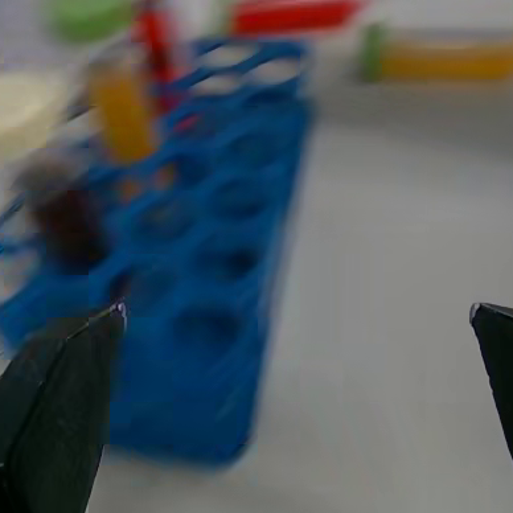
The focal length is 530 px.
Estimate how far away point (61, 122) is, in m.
0.168
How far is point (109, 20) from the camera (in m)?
0.204
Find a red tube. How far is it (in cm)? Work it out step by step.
Position in the image: (327, 8)
Opposite edges: (230, 18), (363, 4)
Size in the image = sqrt((363 - 230)**2 + (18 - 4)**2) = 134 px
Physical size ~ 10.4 cm
Distance = focal length * physical size / size in the image = 530 * 10.4 / 134 = 41.1 cm
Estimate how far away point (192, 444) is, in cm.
20.5
